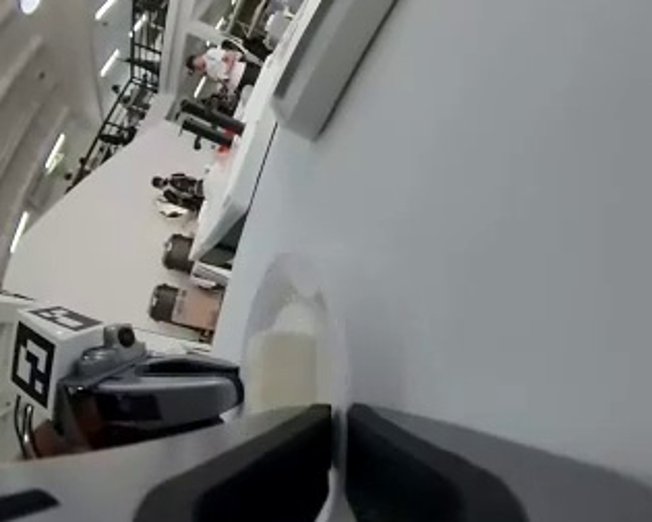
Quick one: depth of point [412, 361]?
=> That's 0.109 metres.
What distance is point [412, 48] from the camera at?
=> It's roughly 0.172 metres from the lens.
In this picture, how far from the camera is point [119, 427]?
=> The camera is 0.189 metres from point [119, 427].
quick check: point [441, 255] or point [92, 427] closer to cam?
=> Point [441, 255] is the nearer one.
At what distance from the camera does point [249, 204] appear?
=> About 0.514 metres.
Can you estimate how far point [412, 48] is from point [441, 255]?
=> I'd say 0.148 metres.
